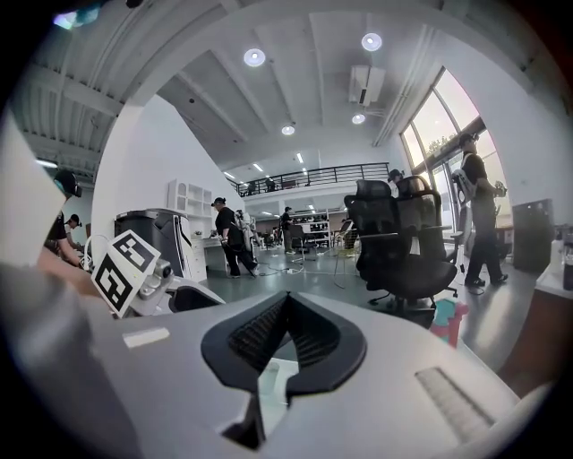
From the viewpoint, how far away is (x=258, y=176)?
6.91 meters

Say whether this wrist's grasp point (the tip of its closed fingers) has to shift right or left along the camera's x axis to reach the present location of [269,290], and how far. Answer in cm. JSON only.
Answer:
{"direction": "left", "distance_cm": 26.4}

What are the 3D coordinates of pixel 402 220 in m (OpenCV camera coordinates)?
(0.968, -0.051, 0.956)

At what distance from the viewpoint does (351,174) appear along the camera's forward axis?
5293 millimetres

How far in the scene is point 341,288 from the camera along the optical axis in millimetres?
1650

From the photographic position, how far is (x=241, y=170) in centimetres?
666.9

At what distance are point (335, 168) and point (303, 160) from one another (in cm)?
170.2

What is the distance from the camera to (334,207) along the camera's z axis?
646.4 cm

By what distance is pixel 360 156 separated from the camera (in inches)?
203.83

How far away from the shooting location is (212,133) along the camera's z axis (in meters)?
5.08

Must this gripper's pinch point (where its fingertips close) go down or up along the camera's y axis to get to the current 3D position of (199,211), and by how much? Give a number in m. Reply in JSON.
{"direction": "up", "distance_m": 0.379}

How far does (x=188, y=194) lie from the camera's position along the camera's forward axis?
232.9 centimetres

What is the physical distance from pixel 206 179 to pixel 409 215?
12.560 ft

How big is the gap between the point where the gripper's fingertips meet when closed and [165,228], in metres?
1.40

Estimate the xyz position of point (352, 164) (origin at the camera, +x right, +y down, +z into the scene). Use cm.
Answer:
(278.4, -272.2, 535.3)

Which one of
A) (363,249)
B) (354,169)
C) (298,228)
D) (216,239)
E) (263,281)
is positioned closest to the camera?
(363,249)

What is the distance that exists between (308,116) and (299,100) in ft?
2.70

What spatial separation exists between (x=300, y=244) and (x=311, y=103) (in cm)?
527.5

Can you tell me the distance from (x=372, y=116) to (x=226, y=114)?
235.44 inches

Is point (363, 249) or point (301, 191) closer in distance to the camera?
point (363, 249)

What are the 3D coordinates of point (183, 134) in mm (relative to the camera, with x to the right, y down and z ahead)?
(-2357, -2040, 2215)

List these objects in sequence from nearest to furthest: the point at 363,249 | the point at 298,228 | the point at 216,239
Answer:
the point at 363,249 < the point at 216,239 < the point at 298,228

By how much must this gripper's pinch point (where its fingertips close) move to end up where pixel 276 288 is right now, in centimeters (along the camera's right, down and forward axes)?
(-18.1, 83.9, 172.2)

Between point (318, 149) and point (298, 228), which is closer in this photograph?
point (298, 228)

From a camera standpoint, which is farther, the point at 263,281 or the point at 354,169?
the point at 354,169

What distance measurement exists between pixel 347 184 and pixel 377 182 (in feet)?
14.98

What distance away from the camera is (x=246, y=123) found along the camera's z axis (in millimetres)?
4988
